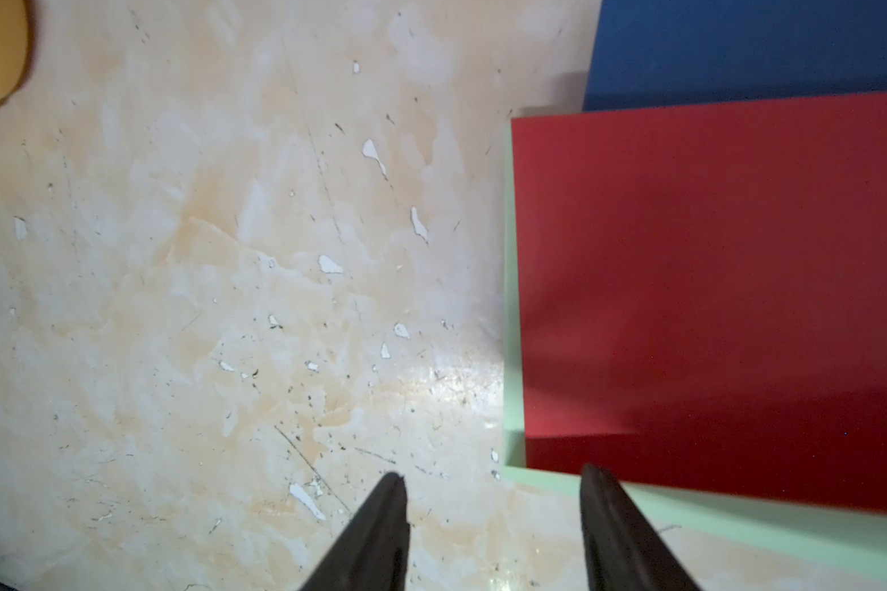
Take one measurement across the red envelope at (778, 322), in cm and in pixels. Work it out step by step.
True span ≈ 11.3 cm
Endpoints: (778, 100), (778, 549)
Span in pixels = 549 - 100 = 449 px
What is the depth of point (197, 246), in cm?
16.3
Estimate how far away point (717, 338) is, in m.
0.093
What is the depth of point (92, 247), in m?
0.187
